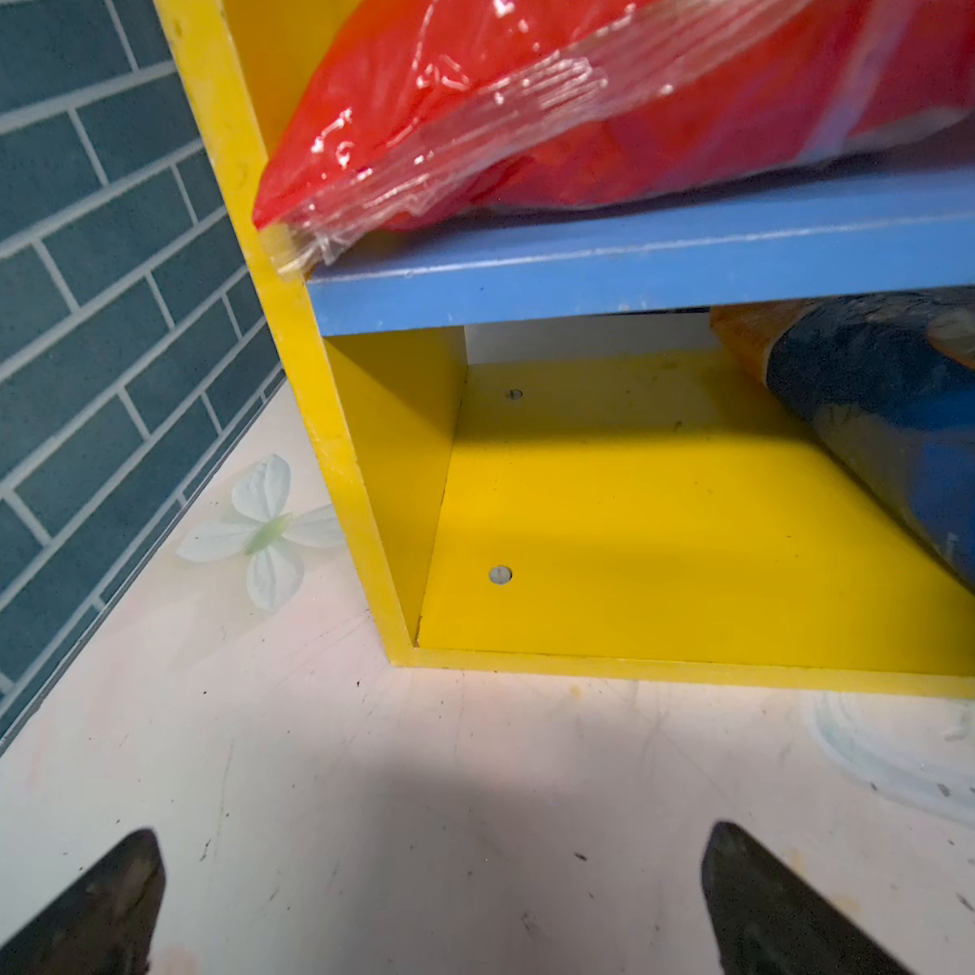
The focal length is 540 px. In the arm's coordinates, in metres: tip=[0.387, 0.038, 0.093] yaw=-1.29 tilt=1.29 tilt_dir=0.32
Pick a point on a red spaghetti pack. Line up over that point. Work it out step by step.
Red spaghetti pack: at (467, 103)
Where the gripper would land: (465, 971)
Error right in the picture ≈ 0.020 m
Error up in the picture ≈ 0.072 m
Picture right, in the arm's axes = (cos(yaw), sin(yaw)) = (cos(-1.29), sin(-1.29)) = (0.277, -0.961)
Picture up, in the arm's axes = (-sin(yaw), cos(yaw)) = (0.961, 0.277)
Move = error right × picture right + error up × picture up = 0.020 × (0.277, -0.961) + 0.072 × (0.961, 0.277) = (0.075, 0.001) m
Target = tip + move = (0.387, 0.038) + (0.075, 0.001) = (0.462, 0.039) m
Length of the move = √(0.075² + 0.001²) = 0.075 m
Lined up before moving (within 0.02 m)? 0.075 ≥ 0.02, so no
